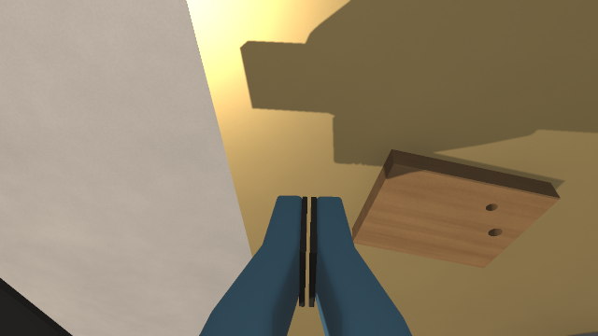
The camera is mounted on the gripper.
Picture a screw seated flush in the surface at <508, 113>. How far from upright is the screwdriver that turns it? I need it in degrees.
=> ~0 deg
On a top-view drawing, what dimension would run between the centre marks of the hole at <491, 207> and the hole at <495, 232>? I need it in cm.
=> ~1.6 cm
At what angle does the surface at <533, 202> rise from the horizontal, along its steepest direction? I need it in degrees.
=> ~0 deg
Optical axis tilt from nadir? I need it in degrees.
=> ~43 deg
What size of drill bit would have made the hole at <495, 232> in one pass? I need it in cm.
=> ~0.5 cm
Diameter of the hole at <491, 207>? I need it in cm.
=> ~0.4 cm
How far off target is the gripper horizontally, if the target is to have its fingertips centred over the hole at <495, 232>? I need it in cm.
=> ~7.8 cm
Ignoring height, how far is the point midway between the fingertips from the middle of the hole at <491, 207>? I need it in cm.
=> ~6.7 cm
